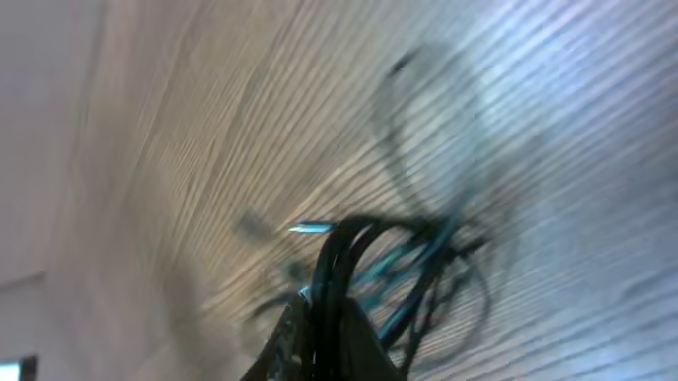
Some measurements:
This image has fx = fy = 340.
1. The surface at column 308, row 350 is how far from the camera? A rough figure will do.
It's 0.07 m away.
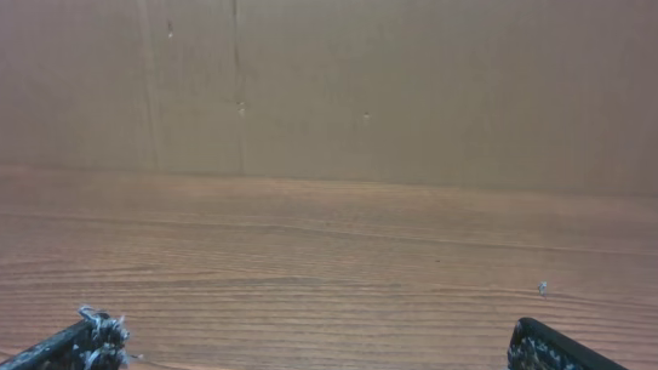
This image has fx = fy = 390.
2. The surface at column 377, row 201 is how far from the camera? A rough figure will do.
It's 0.58 m away.
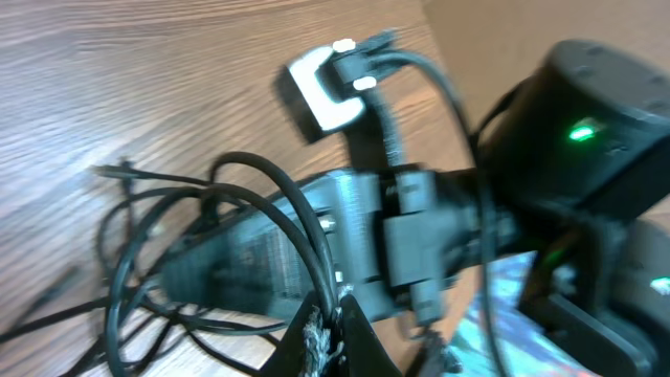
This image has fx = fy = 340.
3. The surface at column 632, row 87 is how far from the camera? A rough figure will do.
It's 0.13 m away.
